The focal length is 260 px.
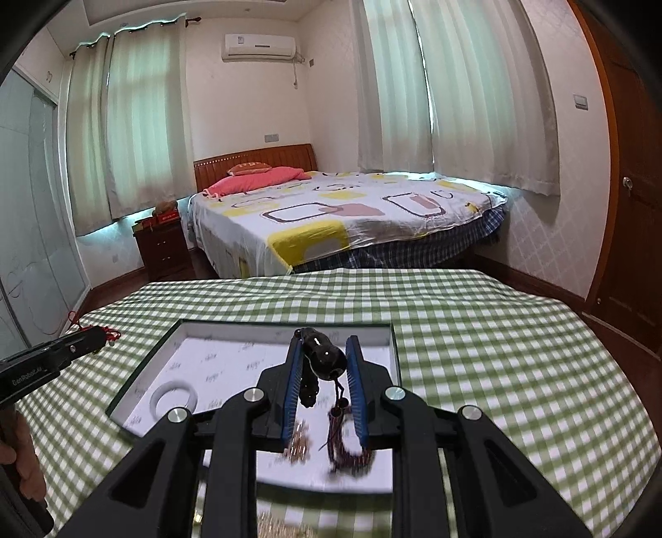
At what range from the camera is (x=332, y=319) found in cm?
39.3

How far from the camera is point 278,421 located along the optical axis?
0.07 metres

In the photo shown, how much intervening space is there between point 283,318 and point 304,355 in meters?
0.29

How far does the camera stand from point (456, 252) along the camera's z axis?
1050 millimetres

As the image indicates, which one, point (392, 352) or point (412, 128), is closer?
point (392, 352)

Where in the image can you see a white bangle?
(174, 397)

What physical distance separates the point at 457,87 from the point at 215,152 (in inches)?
88.89

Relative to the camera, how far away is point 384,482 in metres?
0.17

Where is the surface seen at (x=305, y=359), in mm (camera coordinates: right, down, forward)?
(-8, 37, 123)

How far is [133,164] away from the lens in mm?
1676

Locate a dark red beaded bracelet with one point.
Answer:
(347, 447)

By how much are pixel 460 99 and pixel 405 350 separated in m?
1.65

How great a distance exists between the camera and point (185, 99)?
1672 millimetres

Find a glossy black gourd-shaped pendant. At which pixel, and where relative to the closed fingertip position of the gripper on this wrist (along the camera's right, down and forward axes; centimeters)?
(323,354), offset (-0.1, -0.4, -1.4)

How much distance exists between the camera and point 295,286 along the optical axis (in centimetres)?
53.2

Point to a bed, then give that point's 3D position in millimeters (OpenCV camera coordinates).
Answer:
(331,215), at (27, -202, 731)

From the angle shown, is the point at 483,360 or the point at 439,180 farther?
the point at 439,180

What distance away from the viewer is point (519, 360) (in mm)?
256

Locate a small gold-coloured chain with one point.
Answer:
(298,445)

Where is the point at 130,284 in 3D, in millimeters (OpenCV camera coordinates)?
(-1879, 2, 1968)

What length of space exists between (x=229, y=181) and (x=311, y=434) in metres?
2.24

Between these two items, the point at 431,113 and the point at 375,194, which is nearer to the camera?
the point at 375,194
